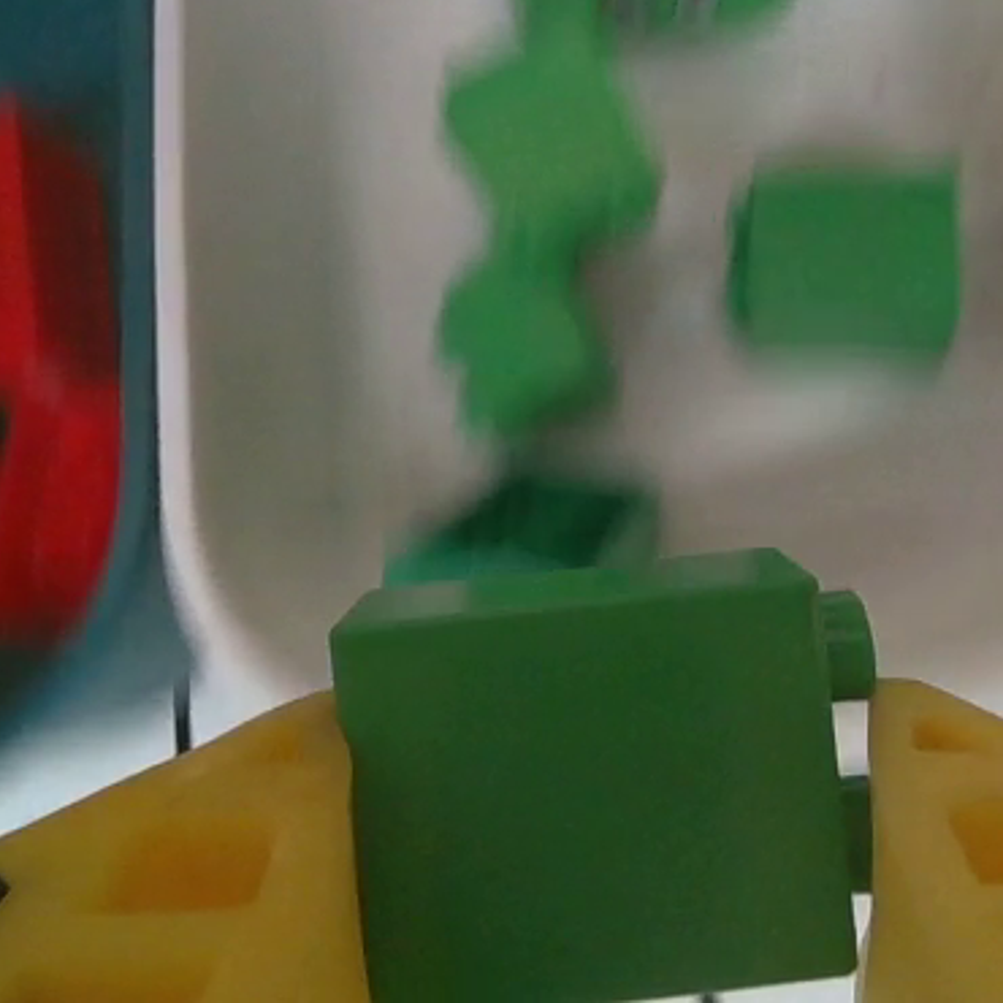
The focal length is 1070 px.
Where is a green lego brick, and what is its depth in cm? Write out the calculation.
Position in the image: (600, 790)
Opposite edges: (356, 810), (833, 757)
Size in pixels = √((833 - 356)² + (810 - 757)²) = 480 px
Real size ≈ 3.4 cm
Depth = focal length × real size / size in pixels = 1070 × 3.4 / 480 = 7.6 cm
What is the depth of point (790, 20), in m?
0.248
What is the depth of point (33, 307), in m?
0.228
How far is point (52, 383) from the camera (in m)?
0.229
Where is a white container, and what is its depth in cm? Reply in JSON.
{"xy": [302, 4], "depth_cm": 25.5}
